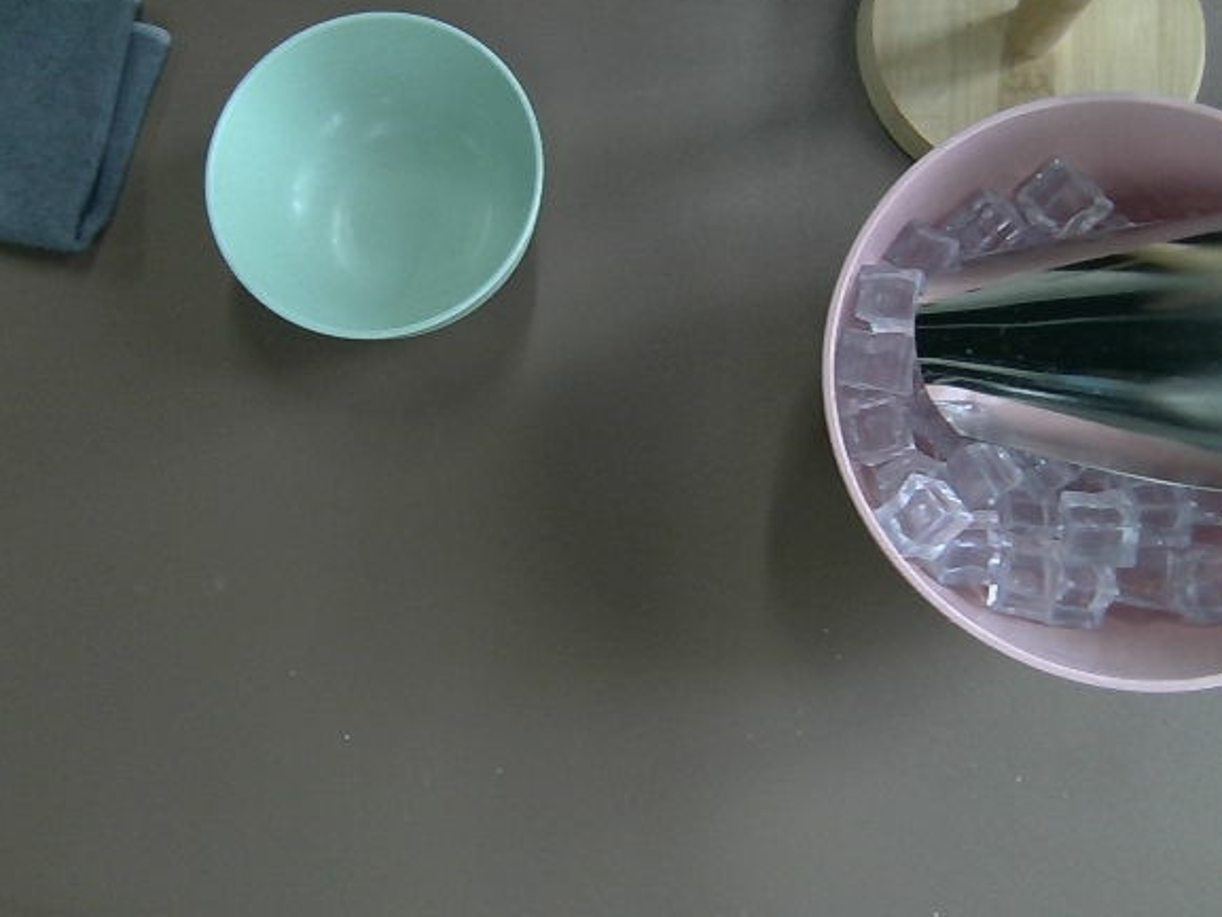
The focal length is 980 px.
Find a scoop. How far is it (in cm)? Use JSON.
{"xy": [1142, 350], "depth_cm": 31.3}
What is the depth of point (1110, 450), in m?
0.331
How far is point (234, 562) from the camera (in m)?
0.423
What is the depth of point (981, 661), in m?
0.403
